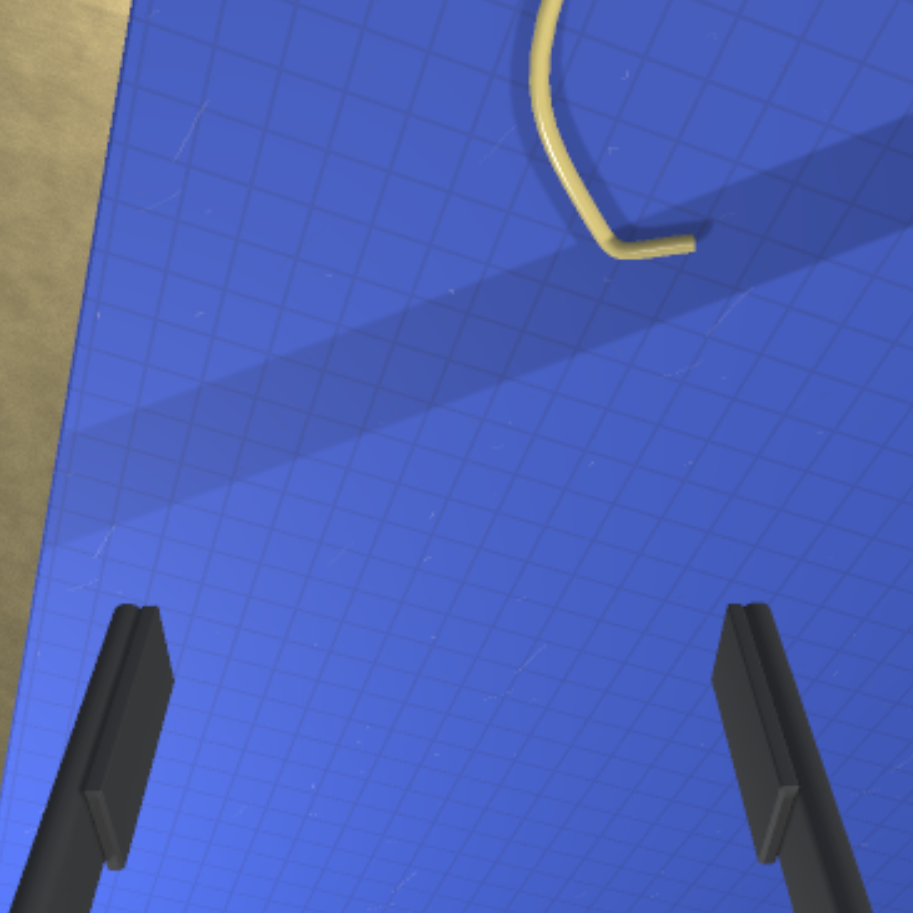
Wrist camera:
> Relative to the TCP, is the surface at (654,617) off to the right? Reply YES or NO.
YES
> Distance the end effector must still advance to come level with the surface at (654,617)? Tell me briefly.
Approx. 25.2 cm.
